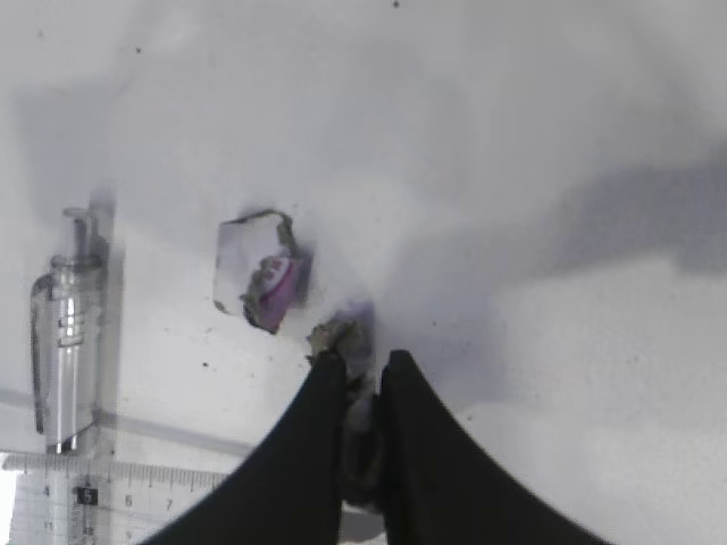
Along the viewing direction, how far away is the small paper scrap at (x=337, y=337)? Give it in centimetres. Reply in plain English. 12.5 centimeters.
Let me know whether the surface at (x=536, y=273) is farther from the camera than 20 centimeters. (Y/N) N
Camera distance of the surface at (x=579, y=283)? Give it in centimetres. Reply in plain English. About 12.0 centimeters from the camera.
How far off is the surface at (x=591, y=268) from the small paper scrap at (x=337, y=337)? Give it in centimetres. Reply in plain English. 5.7 centimeters or so.
